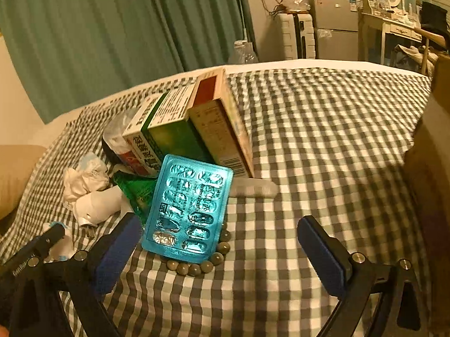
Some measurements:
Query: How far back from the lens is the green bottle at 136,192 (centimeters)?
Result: 18.5
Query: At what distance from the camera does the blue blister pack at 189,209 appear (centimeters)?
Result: 16.9
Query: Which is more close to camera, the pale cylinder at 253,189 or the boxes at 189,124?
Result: boxes
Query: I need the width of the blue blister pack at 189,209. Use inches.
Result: 2.7
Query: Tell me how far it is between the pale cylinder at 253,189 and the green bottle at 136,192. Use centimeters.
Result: 12.2
